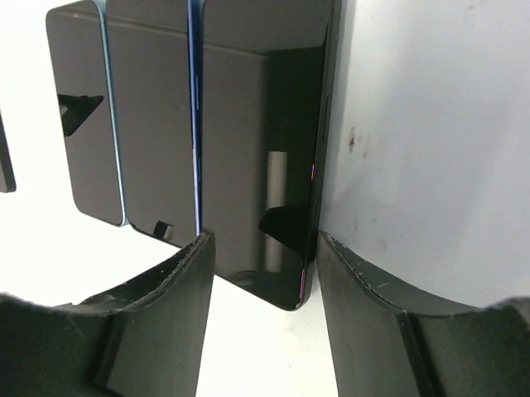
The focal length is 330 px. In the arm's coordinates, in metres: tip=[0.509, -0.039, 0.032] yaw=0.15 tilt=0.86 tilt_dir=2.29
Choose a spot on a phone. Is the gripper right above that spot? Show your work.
Phone: pixel (269, 50)
Where the gripper would land: (271, 234)
Offset right in the picture ≈ 0.003 m
Offset up in the picture ≈ 0.080 m
Picture right, in the arm's axes = (cos(yaw), sin(yaw)) = (cos(0.15), sin(0.15)) = (0.989, 0.149)
Picture up, in the arm's axes = (-sin(yaw), cos(yaw)) = (-0.149, 0.989)
Move = offset right × picture right + offset up × picture up = 0.003 × (0.989, 0.149) + 0.080 × (-0.149, 0.989) = (-0.009, 0.080) m
Goal = tip + move = (0.509, -0.039) + (-0.009, 0.080) = (0.500, 0.041) m
Distance to move = √((-0.009)² + 0.080²) = 0.081 m
Lined up (within 0.02 m)? 0.081 ≥ 0.02, so no
